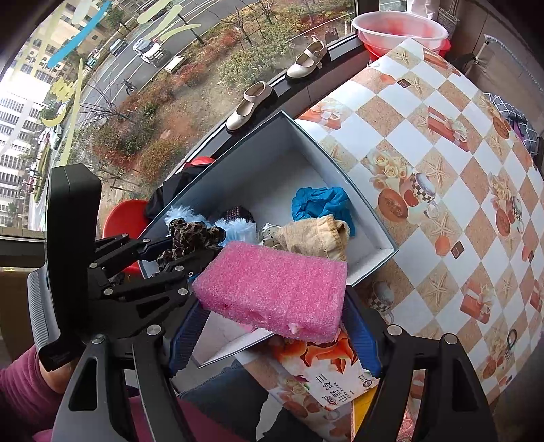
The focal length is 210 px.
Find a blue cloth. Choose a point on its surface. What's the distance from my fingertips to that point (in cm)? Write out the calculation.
Where the fingertips would meet: pixel (276, 290), depth ≈ 12.9 cm
Blue cloth: pixel (319, 201), depth ≈ 25.7 cm
Forward = object depth - fingertip depth = 25.7 - 12.9 = 12.8 cm
Right of the fingertips ≈ 5.5 cm
Down from the fingertips ≈ -7.5 cm
Total distance = √(forward² + right² + down²) = √(12.8² + 5.5² + (-7.5)²) = 15.8 cm
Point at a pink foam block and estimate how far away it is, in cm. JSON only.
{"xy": [275, 293], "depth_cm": 9.2}
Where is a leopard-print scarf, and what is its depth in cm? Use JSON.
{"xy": [190, 235], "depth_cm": 17.7}
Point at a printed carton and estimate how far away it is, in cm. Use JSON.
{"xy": [325, 367], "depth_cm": 21.4}
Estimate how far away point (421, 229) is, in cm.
25.3
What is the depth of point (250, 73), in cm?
124.9
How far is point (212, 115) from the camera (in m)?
1.275
